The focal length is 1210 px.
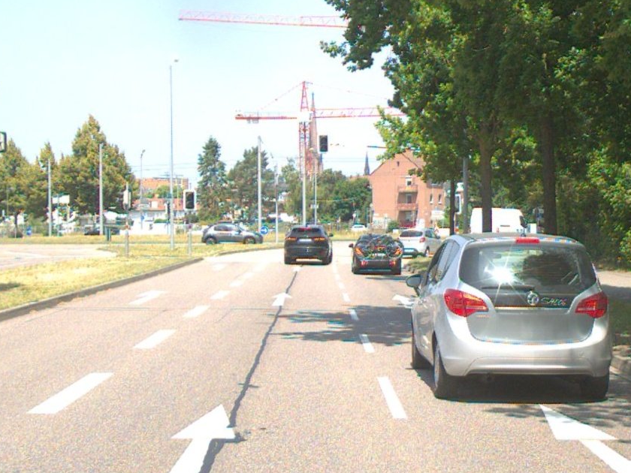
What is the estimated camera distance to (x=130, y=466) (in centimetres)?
828

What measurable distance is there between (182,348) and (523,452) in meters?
8.58

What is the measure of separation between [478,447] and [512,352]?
1899 mm

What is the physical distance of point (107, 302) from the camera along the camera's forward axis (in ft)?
87.2

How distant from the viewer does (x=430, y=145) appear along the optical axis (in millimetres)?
43419

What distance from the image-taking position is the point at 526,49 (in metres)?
26.0

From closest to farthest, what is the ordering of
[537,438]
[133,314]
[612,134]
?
[537,438]
[133,314]
[612,134]

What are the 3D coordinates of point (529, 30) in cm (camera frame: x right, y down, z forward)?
(421, -387, 2357)

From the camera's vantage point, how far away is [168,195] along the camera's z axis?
64383 mm

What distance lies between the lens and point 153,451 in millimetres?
8776

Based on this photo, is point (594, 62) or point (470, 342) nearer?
point (470, 342)

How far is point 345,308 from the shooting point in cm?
2543

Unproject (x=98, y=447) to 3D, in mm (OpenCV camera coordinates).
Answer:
(-1564, 1460, 8971)

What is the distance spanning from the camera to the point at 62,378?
13.1 m

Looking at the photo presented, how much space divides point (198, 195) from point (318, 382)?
47.5 meters

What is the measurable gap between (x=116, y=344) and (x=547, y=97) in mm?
11493

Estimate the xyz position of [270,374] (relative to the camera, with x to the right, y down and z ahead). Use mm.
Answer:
(-503, 1467, 13665)

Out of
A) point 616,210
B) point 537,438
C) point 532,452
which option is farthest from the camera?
point 616,210

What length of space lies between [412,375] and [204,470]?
5.96 metres

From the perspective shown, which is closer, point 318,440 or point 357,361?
point 318,440

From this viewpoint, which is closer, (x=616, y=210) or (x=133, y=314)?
(x=133, y=314)

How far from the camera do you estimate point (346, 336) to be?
740 inches

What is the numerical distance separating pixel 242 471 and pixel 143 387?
4.49 m
